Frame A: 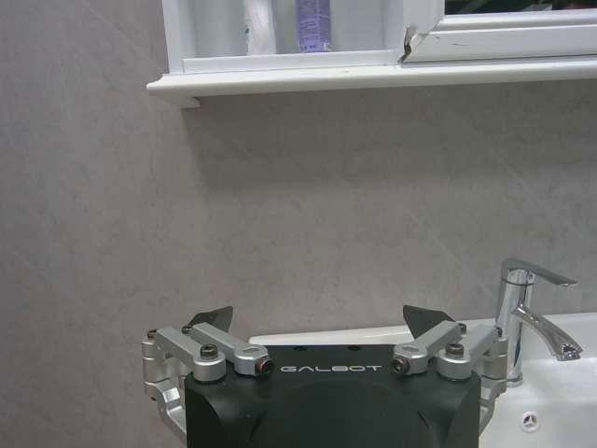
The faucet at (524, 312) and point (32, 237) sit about 0.734 m from each other.
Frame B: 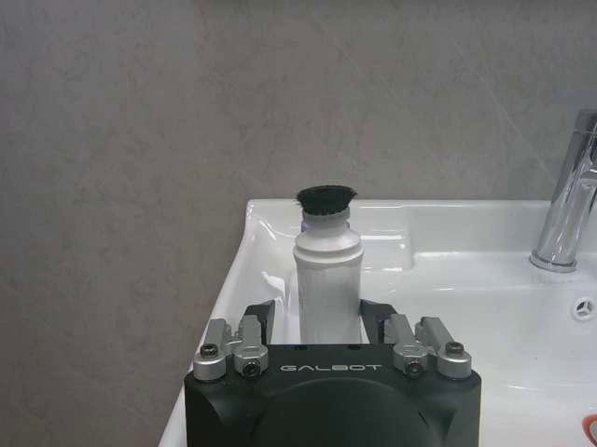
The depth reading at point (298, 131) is 0.410 m.
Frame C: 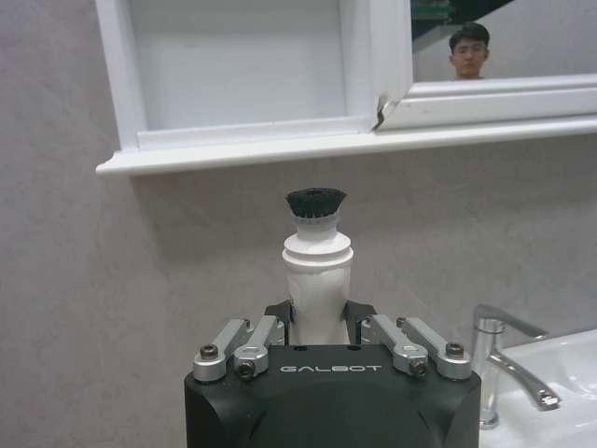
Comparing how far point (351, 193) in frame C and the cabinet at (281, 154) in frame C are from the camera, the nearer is the cabinet at (281, 154) in frame C.
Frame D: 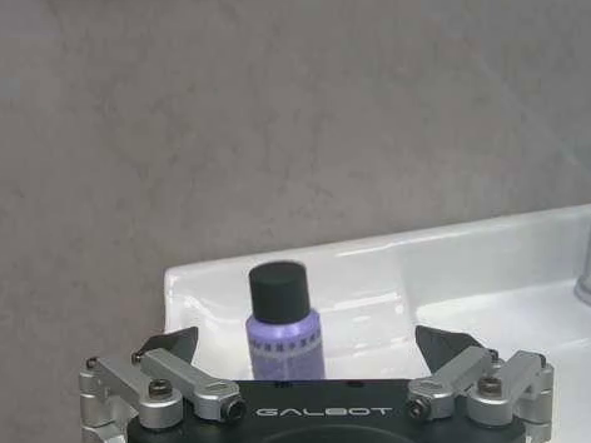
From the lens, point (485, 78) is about 0.378 m away.
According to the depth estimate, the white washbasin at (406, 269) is 0.397 m from the camera.
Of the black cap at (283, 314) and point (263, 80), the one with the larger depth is point (263, 80).
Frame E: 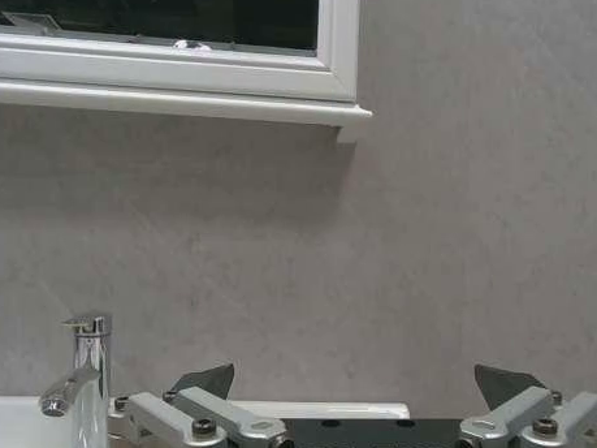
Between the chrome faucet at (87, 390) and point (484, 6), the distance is 0.761 m.
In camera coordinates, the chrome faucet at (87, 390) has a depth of 0.537 m.
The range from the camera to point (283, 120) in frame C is 0.427 m.
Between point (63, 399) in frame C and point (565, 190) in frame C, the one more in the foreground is point (63, 399) in frame C.
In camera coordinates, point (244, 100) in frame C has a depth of 0.410 m.
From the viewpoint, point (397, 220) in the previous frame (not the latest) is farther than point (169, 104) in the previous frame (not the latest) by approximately 0.068 m.
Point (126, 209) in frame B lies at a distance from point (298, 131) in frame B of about 0.254 m.
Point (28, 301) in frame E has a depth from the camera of 0.616 m.
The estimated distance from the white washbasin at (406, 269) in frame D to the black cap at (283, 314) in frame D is 0.181 m.
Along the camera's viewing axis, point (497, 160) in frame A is 0.504 m out.
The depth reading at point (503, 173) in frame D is 0.408 m.
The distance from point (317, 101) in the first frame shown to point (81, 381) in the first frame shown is 0.594 m.
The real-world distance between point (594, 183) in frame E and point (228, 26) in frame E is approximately 0.580 m.
